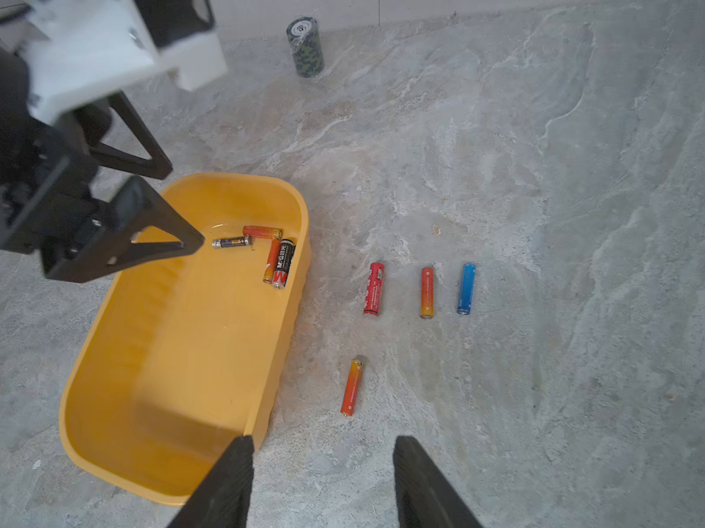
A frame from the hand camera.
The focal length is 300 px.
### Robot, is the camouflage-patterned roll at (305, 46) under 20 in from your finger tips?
yes

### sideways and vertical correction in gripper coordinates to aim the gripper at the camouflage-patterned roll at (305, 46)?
left by 1.0 in; up by 6.6 in

